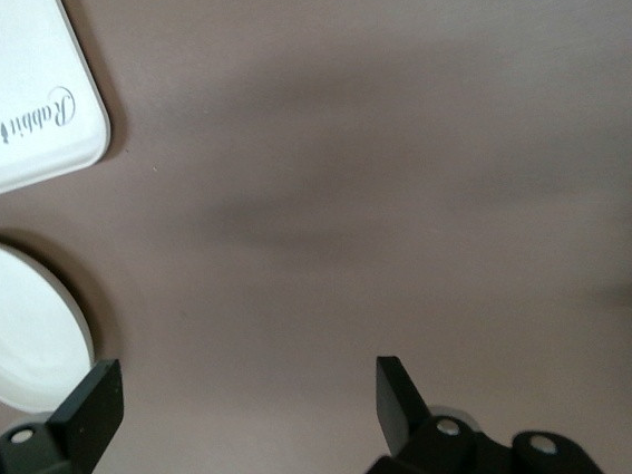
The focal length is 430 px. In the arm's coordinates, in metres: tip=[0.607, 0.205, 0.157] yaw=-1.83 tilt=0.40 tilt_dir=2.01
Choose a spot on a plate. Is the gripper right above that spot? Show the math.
Plate: pixel (6, 320)
Going straight down, the gripper lands at: (329, 216)
Offset right in the picture ~ -0.326 m
Offset up in the picture ~ -0.148 m
Picture right, in the arm's axes = (cos(yaw), sin(yaw)) = (cos(-1.83), sin(-1.83)) = (-0.256, -0.967)
Picture up, in the arm's axes = (-sin(yaw), cos(yaw)) = (0.967, -0.256)
Move = offset right * picture right + offset up * picture up = -0.326 * (-0.256, -0.967) + (-0.148) * (0.967, -0.256) = (-0.060, 0.353) m
New position = tip + move = (0.607, 0.205) + (-0.060, 0.353) = (0.547, 0.558) m
Length of the move = sqrt((-0.060)**2 + 0.353**2) = 0.358 m
Lined up (within 0.02 m)? 0.358 >= 0.02, so no
